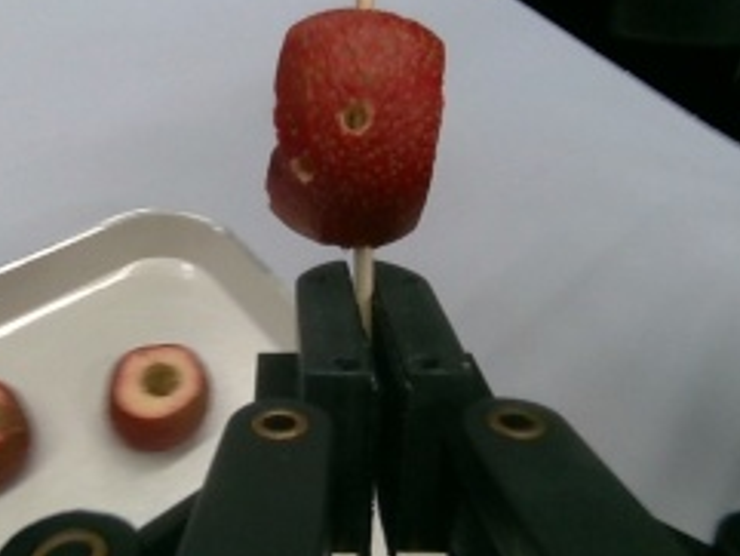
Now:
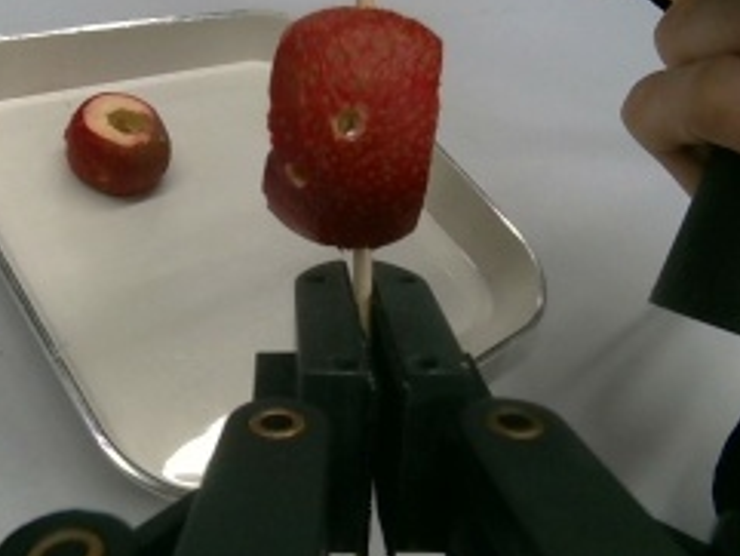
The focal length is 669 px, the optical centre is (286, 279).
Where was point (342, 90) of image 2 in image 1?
moved
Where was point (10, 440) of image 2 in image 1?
out of view
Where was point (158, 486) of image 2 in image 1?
out of view
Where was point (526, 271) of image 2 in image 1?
hidden
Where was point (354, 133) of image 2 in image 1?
moved
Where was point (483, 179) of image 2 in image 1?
hidden
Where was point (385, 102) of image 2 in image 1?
moved
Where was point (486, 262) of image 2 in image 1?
hidden
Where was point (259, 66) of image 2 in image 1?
[146, 265]
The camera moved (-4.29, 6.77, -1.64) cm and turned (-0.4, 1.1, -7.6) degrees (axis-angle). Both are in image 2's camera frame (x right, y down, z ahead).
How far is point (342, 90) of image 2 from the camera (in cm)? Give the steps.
In image 1: it moved, so can't triangulate
Estimated depth ≈ 8.0 cm
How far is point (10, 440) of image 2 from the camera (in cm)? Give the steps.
In image 1: out of view, so can't triangulate
Estimated depth ≈ 14.5 cm
